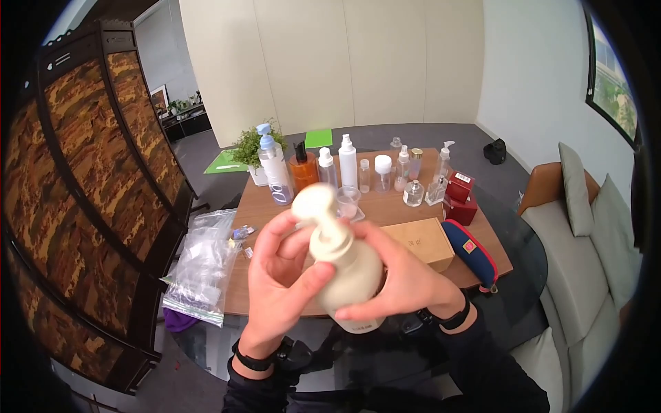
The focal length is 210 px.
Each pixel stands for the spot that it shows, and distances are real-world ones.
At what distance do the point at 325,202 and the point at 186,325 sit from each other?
50.1 cm

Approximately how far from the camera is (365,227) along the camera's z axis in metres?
0.190

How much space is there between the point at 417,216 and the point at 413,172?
0.156m

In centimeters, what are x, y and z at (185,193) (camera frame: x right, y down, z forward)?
(-117.1, -4.5, 148.2)

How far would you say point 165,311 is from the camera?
35.9cm

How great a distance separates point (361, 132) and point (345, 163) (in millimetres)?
1949

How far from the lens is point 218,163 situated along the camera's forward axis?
209.1 centimetres

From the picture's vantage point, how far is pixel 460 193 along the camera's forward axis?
1.433ft

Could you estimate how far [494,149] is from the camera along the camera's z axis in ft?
5.109

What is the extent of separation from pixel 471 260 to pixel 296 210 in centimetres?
43.0

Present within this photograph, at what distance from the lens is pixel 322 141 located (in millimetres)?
2343

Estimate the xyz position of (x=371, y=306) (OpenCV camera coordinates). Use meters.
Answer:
(0.041, 0.098, 0.172)

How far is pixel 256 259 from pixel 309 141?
7.333 ft

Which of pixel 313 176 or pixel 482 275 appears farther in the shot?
pixel 313 176

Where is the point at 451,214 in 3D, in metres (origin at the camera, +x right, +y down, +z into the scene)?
(0.309, 0.038, 0.456)

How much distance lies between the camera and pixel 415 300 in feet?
0.574

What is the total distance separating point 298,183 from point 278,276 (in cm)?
40.5

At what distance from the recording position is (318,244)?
0.158m

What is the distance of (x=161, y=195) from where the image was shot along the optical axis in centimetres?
113.6
